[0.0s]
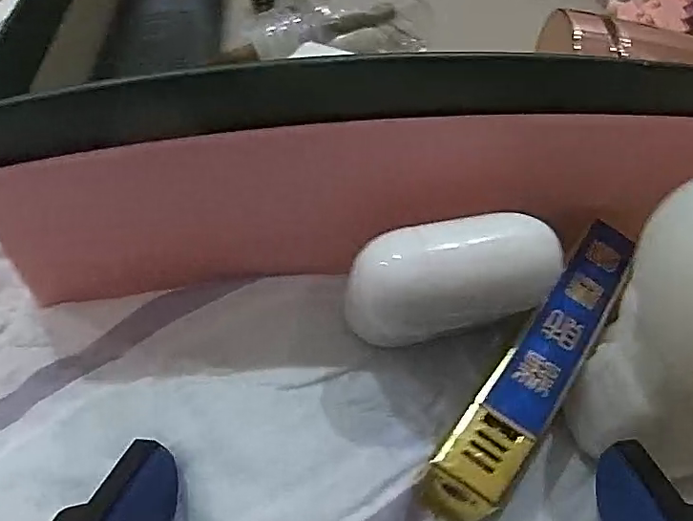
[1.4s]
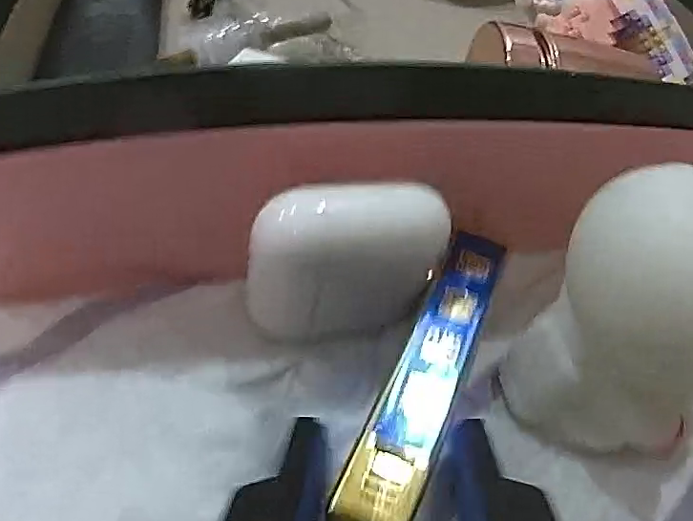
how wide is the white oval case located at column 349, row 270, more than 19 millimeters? Yes
